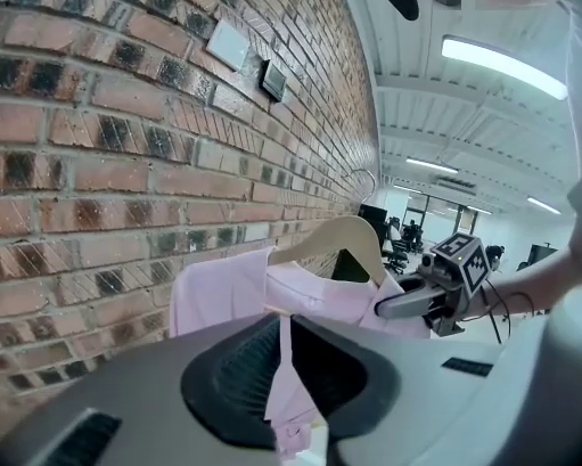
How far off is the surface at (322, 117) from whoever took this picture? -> Around 69.4 centimetres.
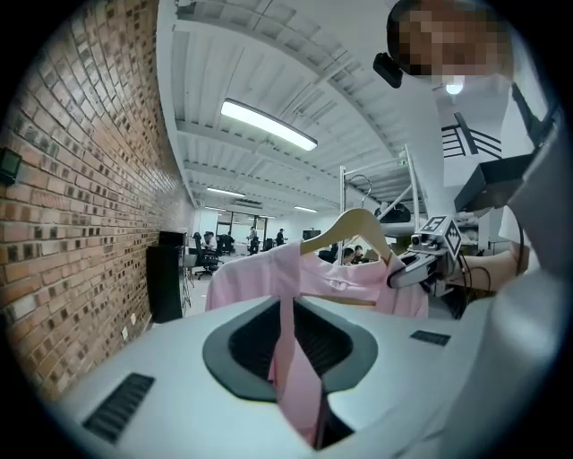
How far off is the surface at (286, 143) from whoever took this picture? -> Around 226.6 centimetres.
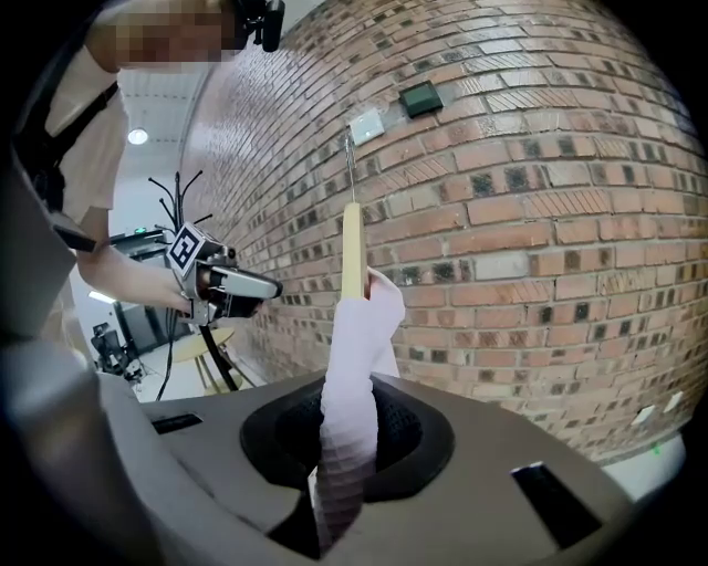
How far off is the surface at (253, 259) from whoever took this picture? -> Around 90.3 centimetres.
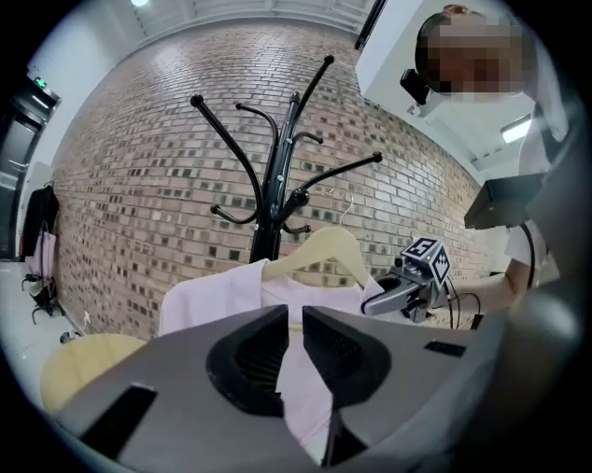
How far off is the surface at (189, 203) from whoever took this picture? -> Around 58.2 centimetres.
